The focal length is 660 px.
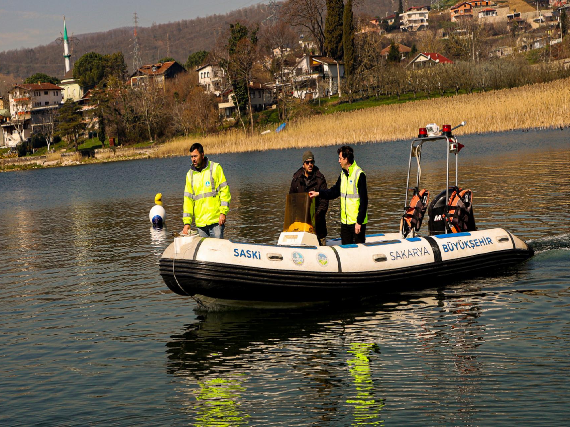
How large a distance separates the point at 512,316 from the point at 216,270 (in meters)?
3.83

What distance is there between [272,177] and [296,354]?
916 inches

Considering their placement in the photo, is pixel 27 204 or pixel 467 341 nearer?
pixel 467 341

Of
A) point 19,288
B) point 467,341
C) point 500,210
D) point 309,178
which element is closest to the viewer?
point 467,341

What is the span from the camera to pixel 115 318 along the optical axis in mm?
9563

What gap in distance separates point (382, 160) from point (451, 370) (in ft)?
84.5

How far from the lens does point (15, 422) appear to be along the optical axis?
6204 mm

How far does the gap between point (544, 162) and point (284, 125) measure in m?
41.4

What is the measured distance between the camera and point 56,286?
1210 centimetres

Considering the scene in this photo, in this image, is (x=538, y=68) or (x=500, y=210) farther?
(x=538, y=68)

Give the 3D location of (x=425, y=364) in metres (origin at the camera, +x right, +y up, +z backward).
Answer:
(1.49, -1.59, -6.93)

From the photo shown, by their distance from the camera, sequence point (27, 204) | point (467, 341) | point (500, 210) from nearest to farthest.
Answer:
point (467, 341)
point (500, 210)
point (27, 204)

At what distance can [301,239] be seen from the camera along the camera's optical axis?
945 centimetres

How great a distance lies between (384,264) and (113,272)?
5960 millimetres

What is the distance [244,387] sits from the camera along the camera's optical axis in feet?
22.0

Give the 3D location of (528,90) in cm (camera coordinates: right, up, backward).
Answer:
(1450, 735, -3900)

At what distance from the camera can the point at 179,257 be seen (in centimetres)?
879

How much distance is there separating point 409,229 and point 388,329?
3117 millimetres

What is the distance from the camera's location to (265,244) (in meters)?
9.06

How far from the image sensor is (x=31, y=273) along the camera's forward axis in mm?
13463

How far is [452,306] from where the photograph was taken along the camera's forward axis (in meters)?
8.99

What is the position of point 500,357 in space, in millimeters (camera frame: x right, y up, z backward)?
(2280, -1526, -6931)

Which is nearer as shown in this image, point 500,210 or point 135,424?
point 135,424
